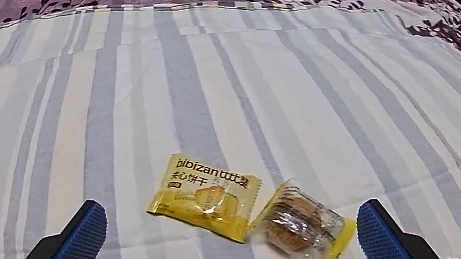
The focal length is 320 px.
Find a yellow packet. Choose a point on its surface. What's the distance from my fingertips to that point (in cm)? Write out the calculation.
Where the fingertips would meet: at (228, 198), depth: about 13.1 cm
Yellow packet: at (213, 199), depth: about 22.1 cm
Ahead = object depth - fingertip depth = 22.1 - 13.1 = 9.0 cm
Right of the fingertips: about -1.1 cm
Down from the fingertips: about 2.5 cm
Total distance = sqrt(ahead^2 + right^2 + down^2) = sqrt(9.0^2 + (-1.1)^2 + 2.5^2) = 9.4 cm
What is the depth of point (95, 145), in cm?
26.1
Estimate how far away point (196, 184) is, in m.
0.228
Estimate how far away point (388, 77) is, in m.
0.376
